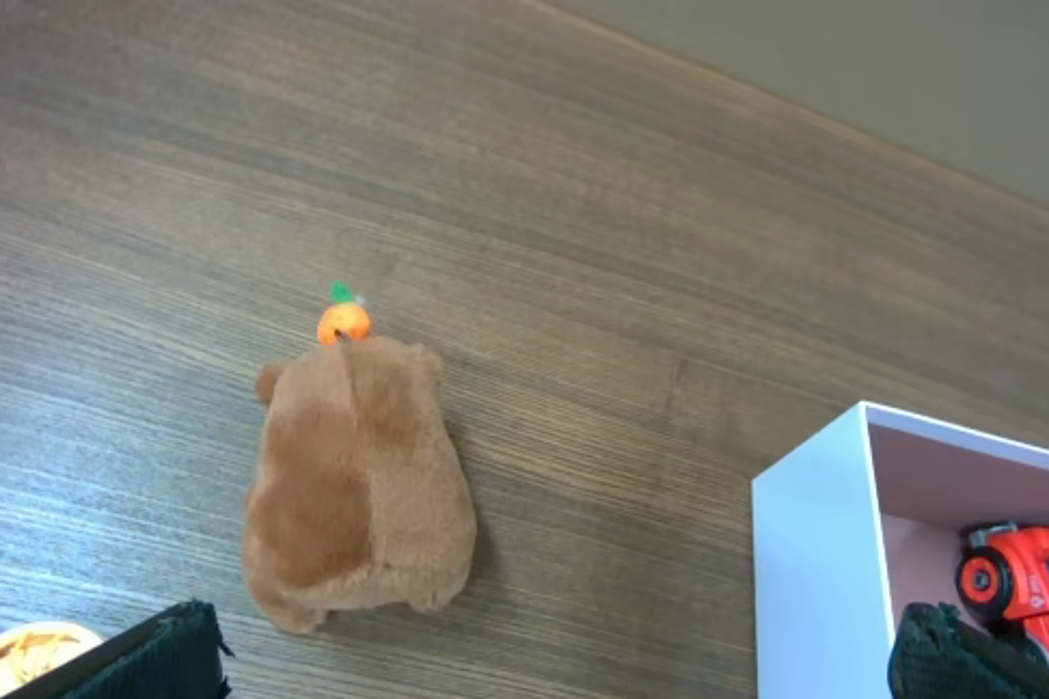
Not the length, the width: how wide is the brown plush toy at column 359, row 536?
Probably around 68 mm.
